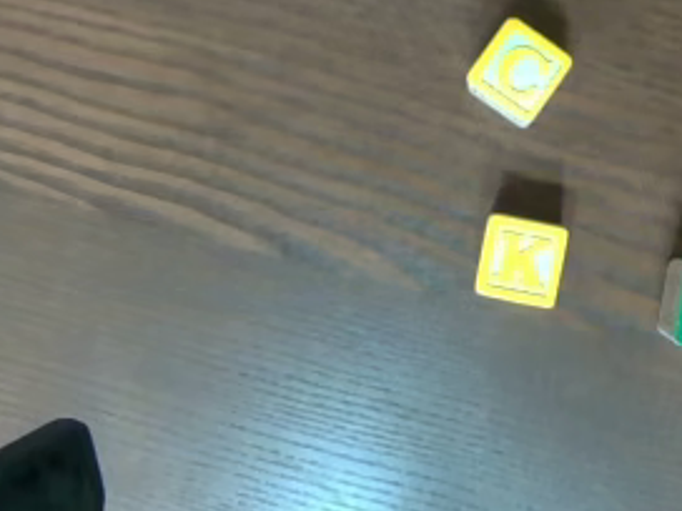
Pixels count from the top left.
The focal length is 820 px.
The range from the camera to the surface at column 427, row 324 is 0.335 m.
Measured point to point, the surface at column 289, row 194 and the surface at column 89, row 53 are 0.102 m apart.
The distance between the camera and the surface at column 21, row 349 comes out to 0.364 m.
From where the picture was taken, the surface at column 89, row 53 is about 0.352 m away.
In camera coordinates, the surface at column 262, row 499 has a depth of 0.352 m.
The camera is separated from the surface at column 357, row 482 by 0.344 m.
